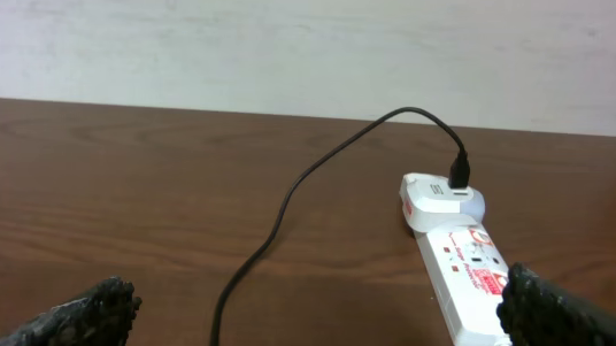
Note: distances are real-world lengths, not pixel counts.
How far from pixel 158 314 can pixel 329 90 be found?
0.426m

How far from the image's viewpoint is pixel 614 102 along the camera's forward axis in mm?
603

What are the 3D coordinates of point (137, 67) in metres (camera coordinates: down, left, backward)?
(-0.167, 0.269, -0.583)

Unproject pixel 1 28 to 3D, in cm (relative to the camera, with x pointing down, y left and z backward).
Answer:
(-21.9, 46.3, -55.7)

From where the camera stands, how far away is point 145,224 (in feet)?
1.204

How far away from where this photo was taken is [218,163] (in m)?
0.474

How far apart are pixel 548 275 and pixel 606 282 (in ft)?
0.164

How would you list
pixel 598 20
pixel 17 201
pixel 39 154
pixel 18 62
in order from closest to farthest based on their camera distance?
pixel 17 201
pixel 39 154
pixel 598 20
pixel 18 62

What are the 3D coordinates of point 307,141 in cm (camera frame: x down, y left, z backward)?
(-4.4, 0.1, -53.6)

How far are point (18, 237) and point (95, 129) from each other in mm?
234

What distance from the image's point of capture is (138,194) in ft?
1.336

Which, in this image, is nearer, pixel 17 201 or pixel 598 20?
pixel 17 201

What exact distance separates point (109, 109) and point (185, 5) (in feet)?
0.683

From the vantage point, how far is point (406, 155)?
517 mm

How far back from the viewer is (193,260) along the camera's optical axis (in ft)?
1.082

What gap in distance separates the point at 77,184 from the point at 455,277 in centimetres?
40.3

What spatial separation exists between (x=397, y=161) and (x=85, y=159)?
0.400m

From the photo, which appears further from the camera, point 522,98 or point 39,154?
point 522,98

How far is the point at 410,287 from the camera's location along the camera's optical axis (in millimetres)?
315

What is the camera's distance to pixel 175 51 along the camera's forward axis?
22.45 inches

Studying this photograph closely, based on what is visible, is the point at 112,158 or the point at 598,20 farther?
the point at 598,20

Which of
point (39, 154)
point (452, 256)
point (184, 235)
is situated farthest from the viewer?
point (39, 154)

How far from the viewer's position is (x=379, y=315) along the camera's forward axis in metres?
0.291
